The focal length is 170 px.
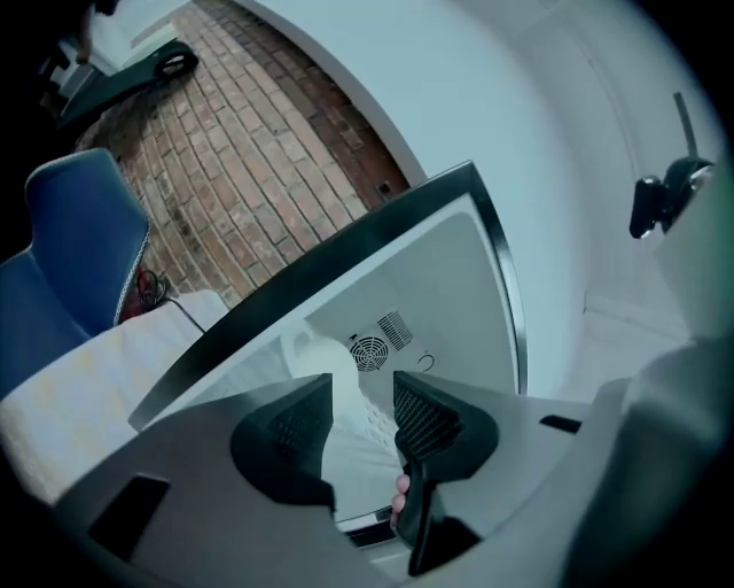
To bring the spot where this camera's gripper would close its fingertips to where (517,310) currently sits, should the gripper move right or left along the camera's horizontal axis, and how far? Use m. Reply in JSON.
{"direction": "right", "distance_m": 0.137}

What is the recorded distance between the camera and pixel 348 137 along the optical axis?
1.371 ft

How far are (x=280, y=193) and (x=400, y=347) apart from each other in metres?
0.50

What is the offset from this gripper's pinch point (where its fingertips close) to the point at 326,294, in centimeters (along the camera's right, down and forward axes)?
(-3.0, -5.2, -1.7)

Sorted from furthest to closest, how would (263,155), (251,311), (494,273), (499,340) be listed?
(263,155) → (499,340) → (494,273) → (251,311)

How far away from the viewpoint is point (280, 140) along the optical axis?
373 mm

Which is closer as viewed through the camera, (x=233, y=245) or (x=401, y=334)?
(x=401, y=334)

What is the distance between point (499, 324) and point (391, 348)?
0.760ft

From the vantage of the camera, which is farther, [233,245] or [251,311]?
[233,245]

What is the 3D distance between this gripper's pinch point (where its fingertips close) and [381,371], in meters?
0.27

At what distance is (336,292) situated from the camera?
95 millimetres

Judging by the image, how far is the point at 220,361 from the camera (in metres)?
0.09

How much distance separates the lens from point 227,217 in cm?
38.6

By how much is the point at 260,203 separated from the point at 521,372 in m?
0.64

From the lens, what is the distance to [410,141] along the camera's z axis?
0.34m

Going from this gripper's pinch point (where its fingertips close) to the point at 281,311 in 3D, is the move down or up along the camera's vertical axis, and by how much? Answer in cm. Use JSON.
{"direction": "up", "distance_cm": 4.2}

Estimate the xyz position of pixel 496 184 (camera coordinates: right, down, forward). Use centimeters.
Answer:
(40.9, -34.1, 42.2)

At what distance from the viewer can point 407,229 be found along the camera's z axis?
0.10 metres

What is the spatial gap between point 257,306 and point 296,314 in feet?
0.07

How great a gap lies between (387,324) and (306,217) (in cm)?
35.7

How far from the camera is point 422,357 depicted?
1.219 ft

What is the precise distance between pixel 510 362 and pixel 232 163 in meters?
0.74

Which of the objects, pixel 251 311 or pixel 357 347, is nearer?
pixel 251 311

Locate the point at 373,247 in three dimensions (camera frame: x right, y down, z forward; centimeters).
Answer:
(0.4, -2.4, 9.4)

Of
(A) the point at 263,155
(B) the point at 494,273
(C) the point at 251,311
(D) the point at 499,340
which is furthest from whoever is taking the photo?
(A) the point at 263,155

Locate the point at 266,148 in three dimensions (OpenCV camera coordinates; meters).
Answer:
(-0.285, -0.408, 0.369)

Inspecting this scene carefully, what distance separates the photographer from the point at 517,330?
0.14 metres
